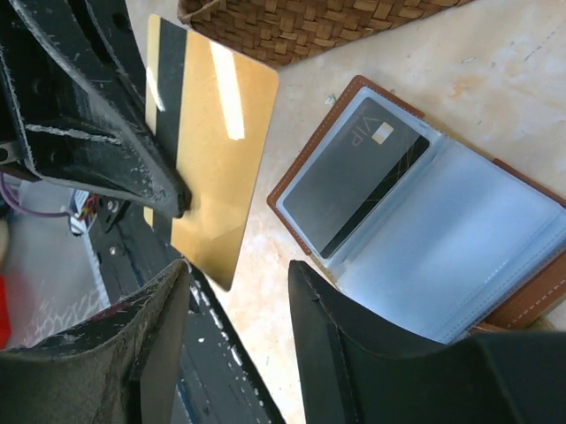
If a scanner read the photo column by column starting from the left, which would it reach first: the thin gold-tan credit card near (220, 150) or the dark grey VIP card near (357, 181)?
A. the thin gold-tan credit card
B. the dark grey VIP card
A
Suppose the dark grey VIP card near (357, 181) is centered in the frame; which way should the camera turn to center the thin gold-tan credit card near (220, 150) instead, right or left?
A. left
B. right
A
If this photo were printed and then turned round through a half circle, which side would the reddish-brown leather card holder near (548, 275) be on, left or right?
A. left
B. right
A
